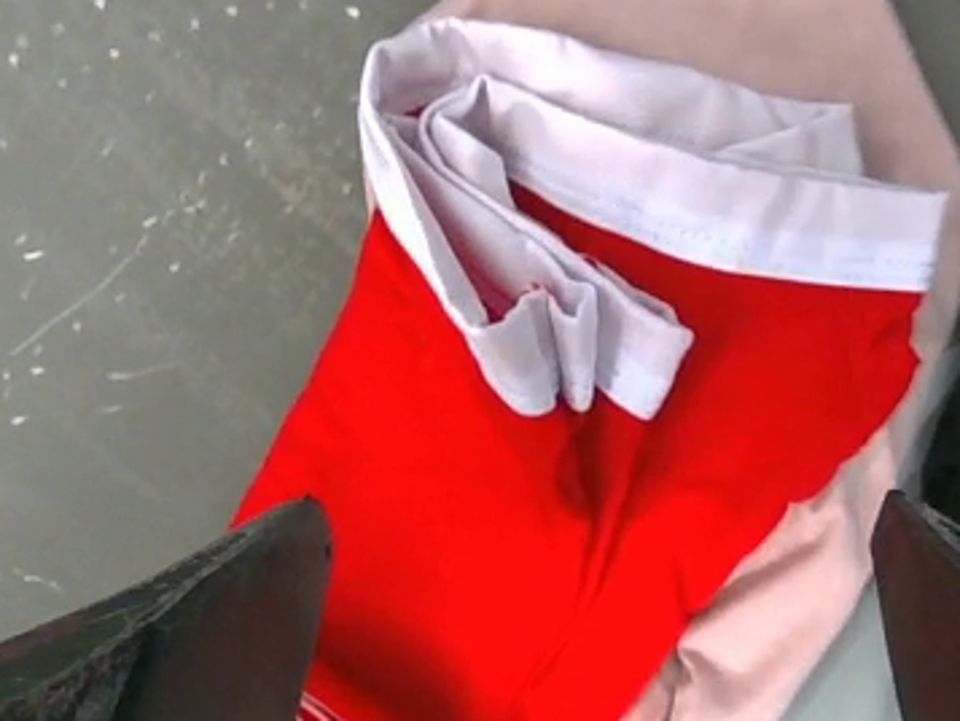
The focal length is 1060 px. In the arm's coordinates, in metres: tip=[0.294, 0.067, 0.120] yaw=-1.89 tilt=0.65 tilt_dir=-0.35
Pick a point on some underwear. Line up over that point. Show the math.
Underwear: pixel (547, 534)
Going straight down, the gripper lands at: (596, 420)
Offset right in the picture ~ -0.010 m
Offset up in the picture ~ -0.027 m
Picture right, in the arm's axes = (cos(yaw), sin(yaw)) = (cos(-1.89), sin(-1.89)) = (-0.314, -0.949)
Picture up, in the arm's axes = (-sin(yaw), cos(yaw)) = (0.949, -0.314)
Move = offset right * picture right + offset up * picture up = -0.010 * (-0.314, -0.949) + (-0.027) * (0.949, -0.314) = (-0.022, 0.018) m
Goal = tip + move = (0.294, 0.067) + (-0.022, 0.018) = (0.272, 0.085) m
Length of the move = sqrt((-0.022)**2 + 0.018**2) = 0.028 m
Lined up to begin with (within 0.02 m)? 0.028 >= 0.02, so no
